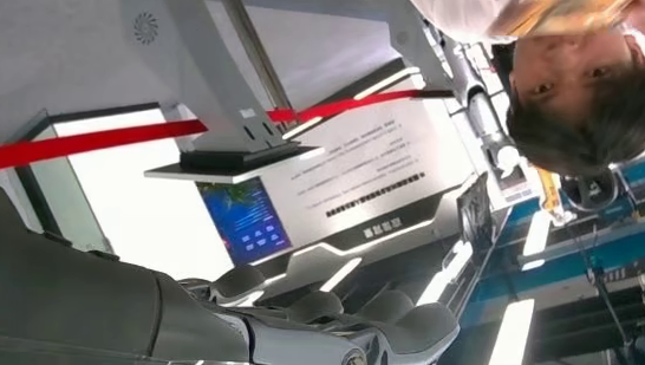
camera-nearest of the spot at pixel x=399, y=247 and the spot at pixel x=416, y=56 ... spot at pixel x=416, y=56
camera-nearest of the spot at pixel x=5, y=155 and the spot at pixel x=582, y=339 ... spot at pixel x=5, y=155
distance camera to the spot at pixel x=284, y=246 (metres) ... 9.23
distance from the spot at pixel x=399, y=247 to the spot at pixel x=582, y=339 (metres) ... 4.99
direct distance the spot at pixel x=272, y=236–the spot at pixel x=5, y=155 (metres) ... 8.31
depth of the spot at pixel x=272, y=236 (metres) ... 9.30
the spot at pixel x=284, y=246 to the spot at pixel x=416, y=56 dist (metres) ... 6.14
